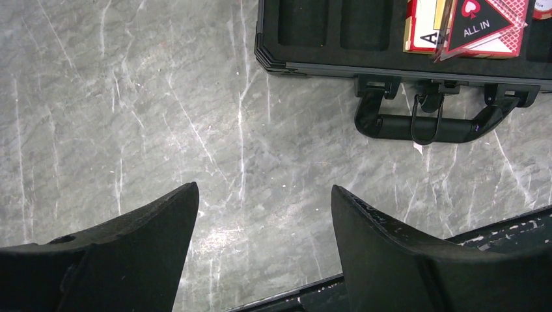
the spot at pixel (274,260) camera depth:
0.314 m
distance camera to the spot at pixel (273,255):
0.313 m
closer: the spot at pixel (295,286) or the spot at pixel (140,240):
the spot at pixel (140,240)
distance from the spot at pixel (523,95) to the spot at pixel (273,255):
0.282 m
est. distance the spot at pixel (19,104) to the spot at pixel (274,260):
0.314 m
